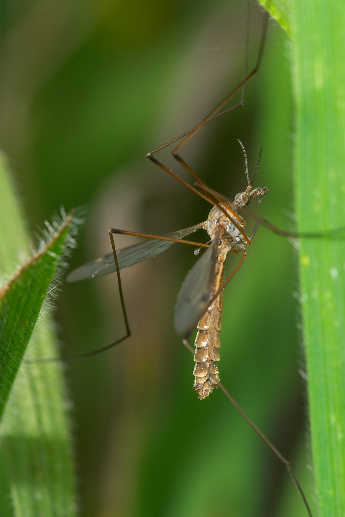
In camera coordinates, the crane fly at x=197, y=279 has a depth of 50 mm.
